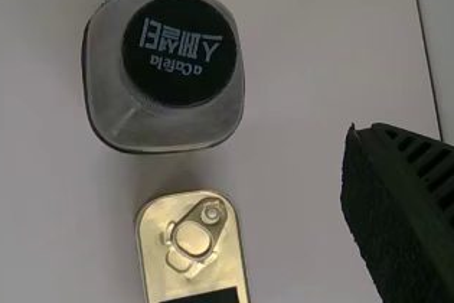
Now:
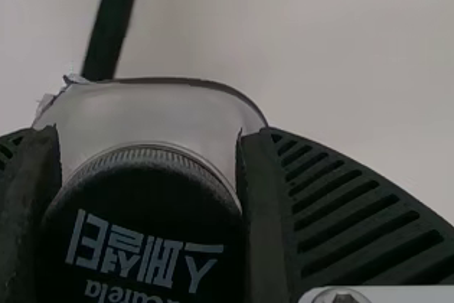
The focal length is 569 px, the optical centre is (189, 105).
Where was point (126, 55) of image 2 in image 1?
out of view
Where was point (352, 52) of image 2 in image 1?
out of view
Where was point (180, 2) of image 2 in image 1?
out of view
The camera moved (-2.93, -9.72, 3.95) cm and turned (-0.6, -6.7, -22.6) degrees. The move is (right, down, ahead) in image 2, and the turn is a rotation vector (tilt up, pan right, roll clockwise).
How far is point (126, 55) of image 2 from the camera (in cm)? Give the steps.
Same point in image 1: out of view, so can't triangulate
Estimated depth ≈ 31.1 cm
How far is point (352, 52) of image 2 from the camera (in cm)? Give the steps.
Same point in image 1: out of view, so can't triangulate
Estimated depth ≈ 31.6 cm
